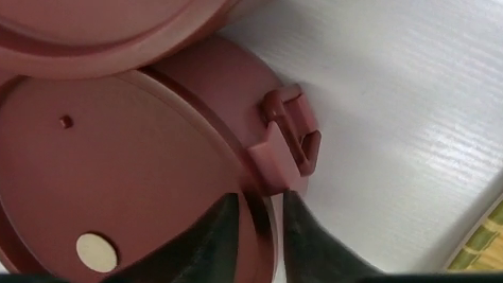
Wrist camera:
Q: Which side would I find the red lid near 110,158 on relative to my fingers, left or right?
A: left
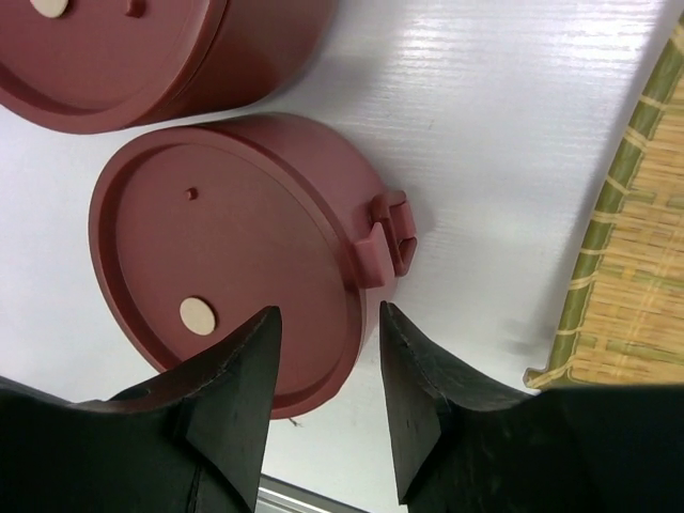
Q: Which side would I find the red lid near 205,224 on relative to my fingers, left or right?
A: left
